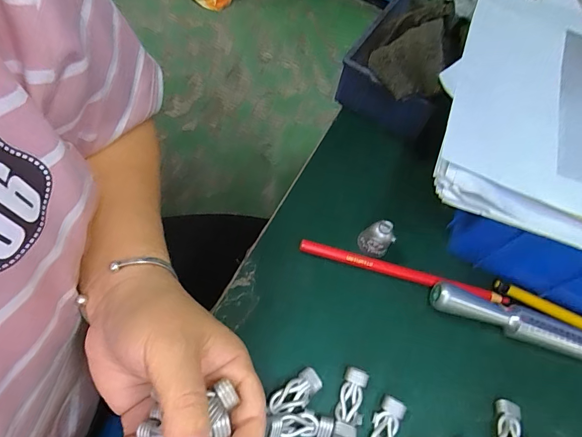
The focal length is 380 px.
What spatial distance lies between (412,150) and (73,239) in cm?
28.7

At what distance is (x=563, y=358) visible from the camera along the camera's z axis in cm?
28.4

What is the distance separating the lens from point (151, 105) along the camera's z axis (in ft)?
0.96

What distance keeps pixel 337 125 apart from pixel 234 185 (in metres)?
1.07

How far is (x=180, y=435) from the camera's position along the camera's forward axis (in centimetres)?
15.9

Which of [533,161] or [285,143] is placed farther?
[285,143]

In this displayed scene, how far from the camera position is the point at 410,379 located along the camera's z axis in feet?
0.86

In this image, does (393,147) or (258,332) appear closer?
(258,332)

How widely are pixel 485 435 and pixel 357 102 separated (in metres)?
0.28

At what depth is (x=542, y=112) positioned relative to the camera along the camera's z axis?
25.5 cm

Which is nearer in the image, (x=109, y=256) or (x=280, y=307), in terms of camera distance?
(x=109, y=256)

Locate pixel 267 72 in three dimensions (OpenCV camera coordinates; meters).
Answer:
(-0.101, -0.624, 1.607)

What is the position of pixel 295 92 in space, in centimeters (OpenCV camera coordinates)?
(1.9, -50.8, 151.3)

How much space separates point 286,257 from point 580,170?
0.675 feet

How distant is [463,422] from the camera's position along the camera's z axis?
0.25 m

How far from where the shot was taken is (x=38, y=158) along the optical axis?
176mm

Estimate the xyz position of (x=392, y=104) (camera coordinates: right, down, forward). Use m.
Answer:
(0.092, -0.103, 0.340)

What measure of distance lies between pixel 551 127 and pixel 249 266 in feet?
0.76

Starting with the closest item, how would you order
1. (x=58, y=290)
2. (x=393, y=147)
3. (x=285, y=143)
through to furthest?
(x=58, y=290)
(x=393, y=147)
(x=285, y=143)

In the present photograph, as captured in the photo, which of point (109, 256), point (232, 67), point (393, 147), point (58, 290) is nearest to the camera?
point (58, 290)

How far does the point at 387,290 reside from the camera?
0.29m

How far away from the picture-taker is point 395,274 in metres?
0.29

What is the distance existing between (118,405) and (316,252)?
0.538ft
